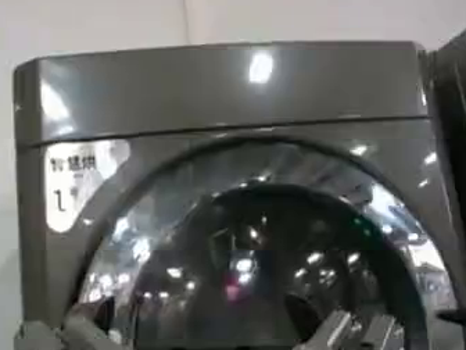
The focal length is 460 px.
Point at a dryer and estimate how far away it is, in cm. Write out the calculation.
Location: (243, 259)
Endpoints: (20, 247), (459, 244)
Apparent size = sqrt((459 - 20)^2 + (247 - 244)^2) = 439 px
True size ≈ 65.1 cm
Distance = focal length * true size / apparent size = 460 * 65.1 / 439 = 68.2 cm
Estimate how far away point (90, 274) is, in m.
0.60
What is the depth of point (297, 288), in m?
0.67
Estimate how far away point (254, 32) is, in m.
1.57
